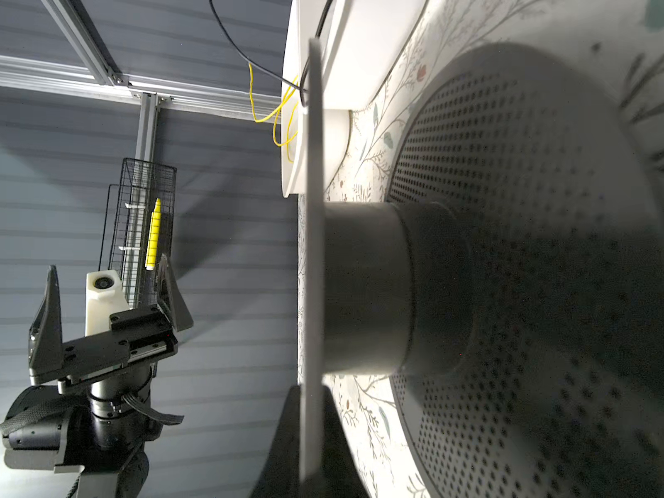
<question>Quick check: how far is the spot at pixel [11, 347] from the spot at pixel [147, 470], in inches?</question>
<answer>18 inches</answer>
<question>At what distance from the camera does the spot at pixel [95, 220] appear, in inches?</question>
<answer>23 inches</answer>
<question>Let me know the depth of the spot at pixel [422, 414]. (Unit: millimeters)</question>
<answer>160 millimeters</answer>
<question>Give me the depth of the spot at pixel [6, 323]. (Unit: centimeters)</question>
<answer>52 centimeters</answer>
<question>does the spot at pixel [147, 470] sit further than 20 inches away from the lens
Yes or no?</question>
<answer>no</answer>
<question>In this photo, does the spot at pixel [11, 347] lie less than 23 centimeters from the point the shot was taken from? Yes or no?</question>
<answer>no</answer>
